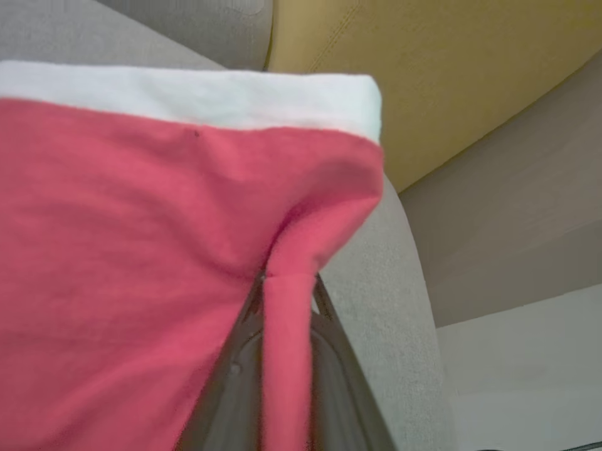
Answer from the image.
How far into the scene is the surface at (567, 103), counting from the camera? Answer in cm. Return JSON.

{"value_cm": 42.0}

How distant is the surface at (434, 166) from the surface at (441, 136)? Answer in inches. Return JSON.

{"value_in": 2.6}

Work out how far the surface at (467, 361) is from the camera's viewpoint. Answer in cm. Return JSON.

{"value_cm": 67.9}

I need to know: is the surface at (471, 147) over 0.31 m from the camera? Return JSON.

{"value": true}

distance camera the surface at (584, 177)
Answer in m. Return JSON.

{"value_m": 0.383}

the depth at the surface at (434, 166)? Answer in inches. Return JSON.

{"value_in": 21.0}

